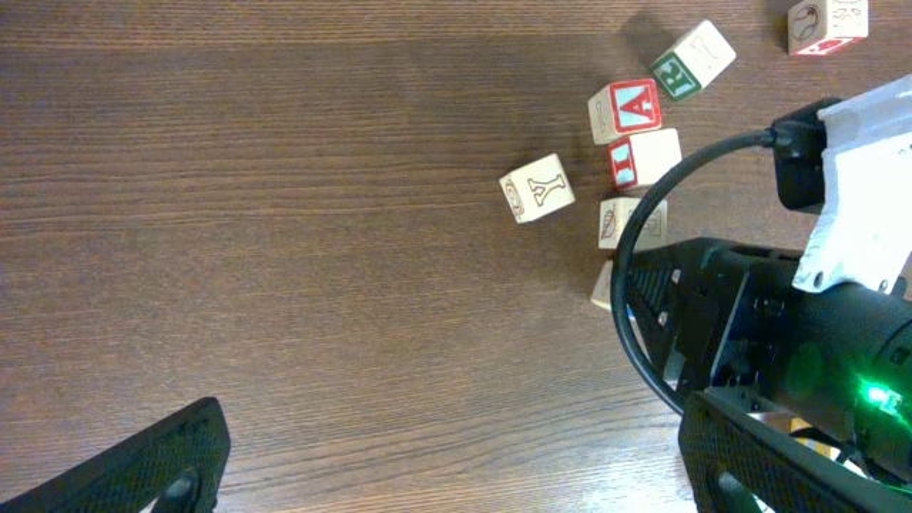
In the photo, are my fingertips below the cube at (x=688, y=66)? Yes.
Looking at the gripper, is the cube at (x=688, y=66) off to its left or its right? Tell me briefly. To bring the tool in line with the cube at (x=688, y=66), nudge it right.
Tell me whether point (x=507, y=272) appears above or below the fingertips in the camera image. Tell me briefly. In the camera image, point (x=507, y=272) is above the fingertips.
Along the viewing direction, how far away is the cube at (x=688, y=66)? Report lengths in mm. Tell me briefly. In this image, the depth of the cube at (x=688, y=66) is roughly 277 millimetres.
